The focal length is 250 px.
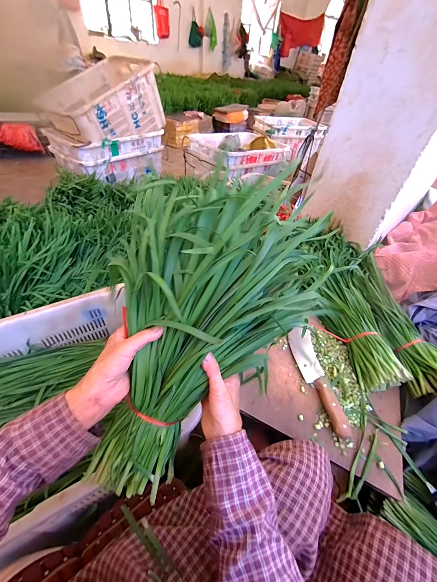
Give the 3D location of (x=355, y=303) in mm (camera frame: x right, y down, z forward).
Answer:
(344, 31, 618)

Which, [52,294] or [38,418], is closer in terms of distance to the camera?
[38,418]

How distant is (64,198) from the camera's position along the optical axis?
3.337 feet

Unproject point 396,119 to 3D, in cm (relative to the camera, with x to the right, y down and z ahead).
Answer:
(43.9, -42.3, 60.5)

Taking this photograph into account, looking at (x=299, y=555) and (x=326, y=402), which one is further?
(x=326, y=402)

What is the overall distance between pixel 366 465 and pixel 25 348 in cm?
86.1

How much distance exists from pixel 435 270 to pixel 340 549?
2.335 ft

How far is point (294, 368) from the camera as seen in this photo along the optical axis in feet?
1.86

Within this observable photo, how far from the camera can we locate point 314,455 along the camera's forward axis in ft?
1.30

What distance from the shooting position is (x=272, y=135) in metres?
2.26

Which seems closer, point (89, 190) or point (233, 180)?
point (89, 190)

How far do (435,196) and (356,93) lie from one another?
715 mm

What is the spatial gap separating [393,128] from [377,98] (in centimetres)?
8.5

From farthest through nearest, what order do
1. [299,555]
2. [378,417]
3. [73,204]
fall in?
[73,204] > [378,417] > [299,555]

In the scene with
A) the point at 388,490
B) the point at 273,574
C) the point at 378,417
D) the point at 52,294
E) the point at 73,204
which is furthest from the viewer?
the point at 73,204

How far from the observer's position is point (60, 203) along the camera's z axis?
1.01 meters

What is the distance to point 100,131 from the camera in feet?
4.61

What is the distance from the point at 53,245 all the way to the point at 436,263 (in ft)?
3.73

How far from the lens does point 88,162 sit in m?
1.47

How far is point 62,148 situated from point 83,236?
44.16 inches

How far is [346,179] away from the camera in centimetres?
73.5

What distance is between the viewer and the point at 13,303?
0.74 meters

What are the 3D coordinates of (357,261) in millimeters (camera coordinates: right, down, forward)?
(432, -92, 764)
